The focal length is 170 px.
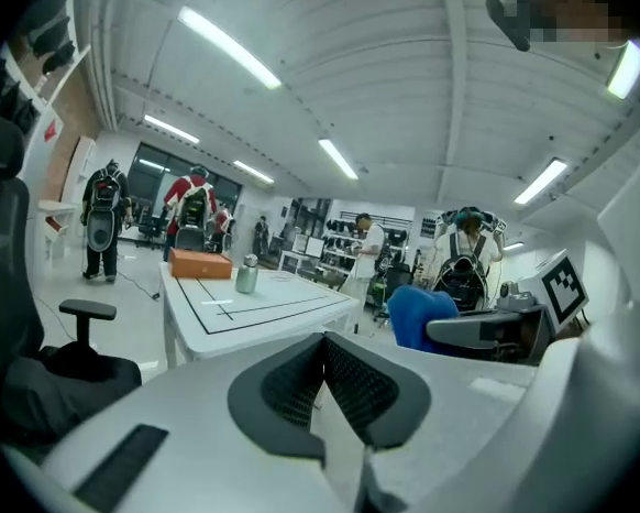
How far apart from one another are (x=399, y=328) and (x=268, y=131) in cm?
358.5

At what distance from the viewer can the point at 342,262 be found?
4.027 meters

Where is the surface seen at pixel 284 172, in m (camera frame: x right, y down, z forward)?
(-1.006, -2.337, 4.259)

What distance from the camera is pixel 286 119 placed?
2189mm

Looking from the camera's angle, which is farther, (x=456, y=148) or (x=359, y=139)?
(x=359, y=139)

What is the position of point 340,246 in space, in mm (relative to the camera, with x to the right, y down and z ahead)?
(498, -255, 4046)

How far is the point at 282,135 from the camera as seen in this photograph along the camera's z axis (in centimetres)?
268.9

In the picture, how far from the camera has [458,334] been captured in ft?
0.444

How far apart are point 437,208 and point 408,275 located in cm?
188.1

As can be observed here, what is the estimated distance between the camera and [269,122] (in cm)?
232.8

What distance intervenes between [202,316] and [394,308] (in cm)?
42.3

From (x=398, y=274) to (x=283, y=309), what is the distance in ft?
9.676

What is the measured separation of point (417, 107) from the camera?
1.342m

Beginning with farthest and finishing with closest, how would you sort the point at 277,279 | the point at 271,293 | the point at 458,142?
the point at 458,142 > the point at 277,279 > the point at 271,293

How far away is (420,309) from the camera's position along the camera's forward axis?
0.180m

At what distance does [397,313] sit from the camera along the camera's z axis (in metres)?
0.209

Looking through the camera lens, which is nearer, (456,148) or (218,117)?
(456,148)
